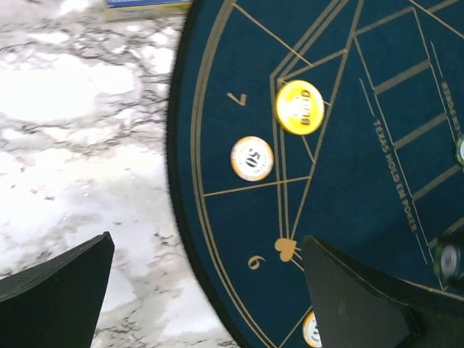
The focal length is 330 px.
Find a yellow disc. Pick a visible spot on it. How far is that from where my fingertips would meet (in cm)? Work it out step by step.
Where the fingertips would meet: pixel (206, 243), depth ≈ 14.9 cm
Yellow disc: pixel (299, 107), depth ≈ 30.4 cm
Ahead = object depth - fingertip depth = 30.4 - 14.9 = 15.5 cm
Right of the fingertips ≈ 8.1 cm
Down from the fingertips ≈ -10.8 cm
Distance = sqrt(ahead^2 + right^2 + down^2) = sqrt(15.5^2 + 8.1^2 + (-10.8)^2) = 20.6 cm
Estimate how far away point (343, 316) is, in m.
0.102
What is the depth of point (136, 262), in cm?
27.1
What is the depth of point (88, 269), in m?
0.121
